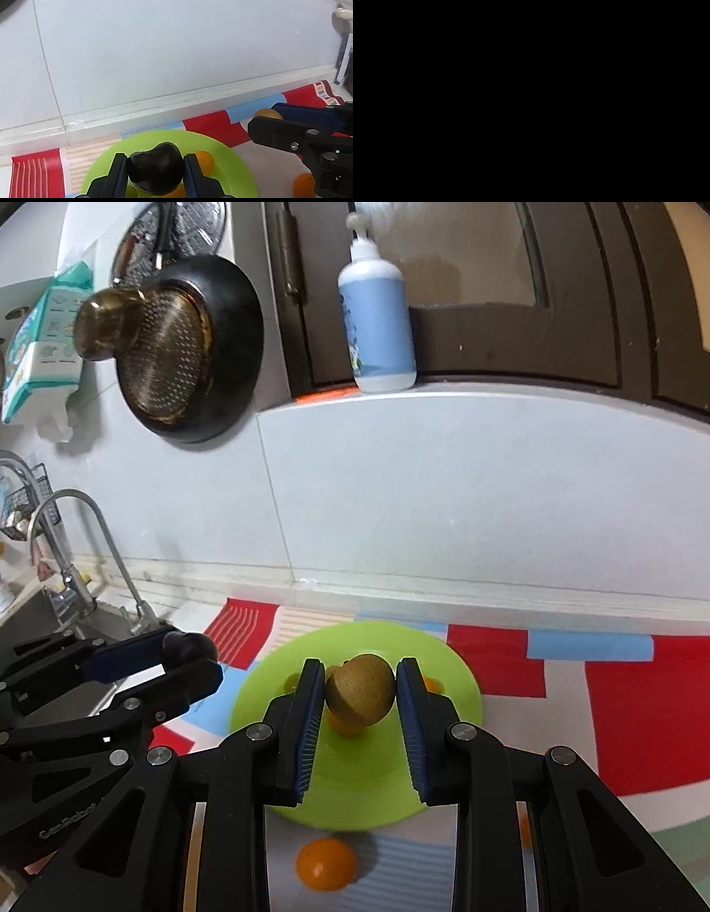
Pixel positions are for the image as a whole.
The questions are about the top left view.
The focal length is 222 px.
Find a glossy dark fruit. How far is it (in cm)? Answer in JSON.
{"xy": [156, 171], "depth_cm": 10.6}
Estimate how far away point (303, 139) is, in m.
0.098
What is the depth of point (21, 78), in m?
0.266
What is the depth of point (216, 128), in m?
0.363
